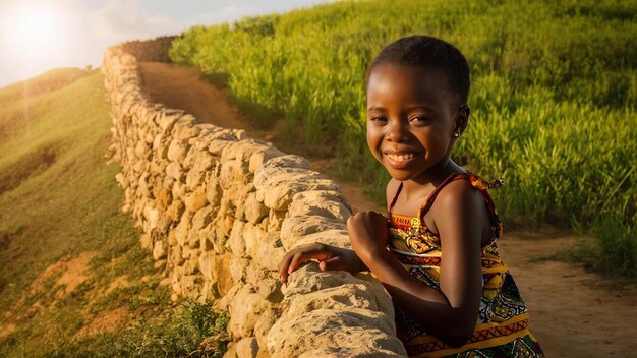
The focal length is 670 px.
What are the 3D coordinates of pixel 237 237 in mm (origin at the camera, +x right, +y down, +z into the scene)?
(-546, 395, 4508)

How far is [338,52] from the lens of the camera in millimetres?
10852

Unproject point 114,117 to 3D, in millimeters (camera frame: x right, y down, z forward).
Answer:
(-3881, -1171, 12711)

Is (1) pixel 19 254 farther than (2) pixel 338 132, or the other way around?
(1) pixel 19 254

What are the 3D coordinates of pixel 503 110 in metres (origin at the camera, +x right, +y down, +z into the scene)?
(1.90, -0.71, 6.87)

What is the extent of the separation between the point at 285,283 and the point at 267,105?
702 cm

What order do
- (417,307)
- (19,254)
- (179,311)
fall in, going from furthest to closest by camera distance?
(19,254), (179,311), (417,307)

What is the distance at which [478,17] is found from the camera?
14.5m

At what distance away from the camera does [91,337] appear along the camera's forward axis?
5.67 m

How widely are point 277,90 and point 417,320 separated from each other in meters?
7.72

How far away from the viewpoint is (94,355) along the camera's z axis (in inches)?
189

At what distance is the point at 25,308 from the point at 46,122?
34.2ft

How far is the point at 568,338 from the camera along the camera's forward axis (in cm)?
362

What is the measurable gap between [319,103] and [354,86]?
72 centimetres

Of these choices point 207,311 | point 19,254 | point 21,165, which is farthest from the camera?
point 21,165

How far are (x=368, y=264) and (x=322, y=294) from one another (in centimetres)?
24

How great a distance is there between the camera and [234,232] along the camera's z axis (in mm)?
4625

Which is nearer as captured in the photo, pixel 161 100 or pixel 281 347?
pixel 281 347

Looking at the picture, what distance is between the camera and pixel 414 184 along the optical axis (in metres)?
1.92

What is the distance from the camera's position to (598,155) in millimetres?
5789

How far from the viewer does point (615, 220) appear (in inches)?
201

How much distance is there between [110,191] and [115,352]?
6.28 m
